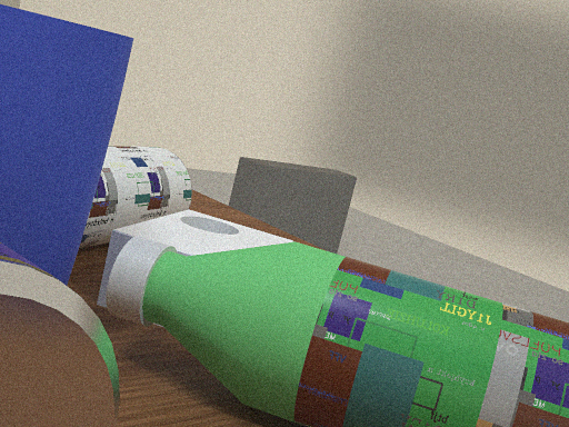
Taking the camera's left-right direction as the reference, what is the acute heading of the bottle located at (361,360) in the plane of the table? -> About 15 deg
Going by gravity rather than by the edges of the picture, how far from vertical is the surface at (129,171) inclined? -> About 44 deg
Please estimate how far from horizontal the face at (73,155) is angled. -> About 87 deg
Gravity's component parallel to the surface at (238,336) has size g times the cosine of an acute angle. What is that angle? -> About 3 deg
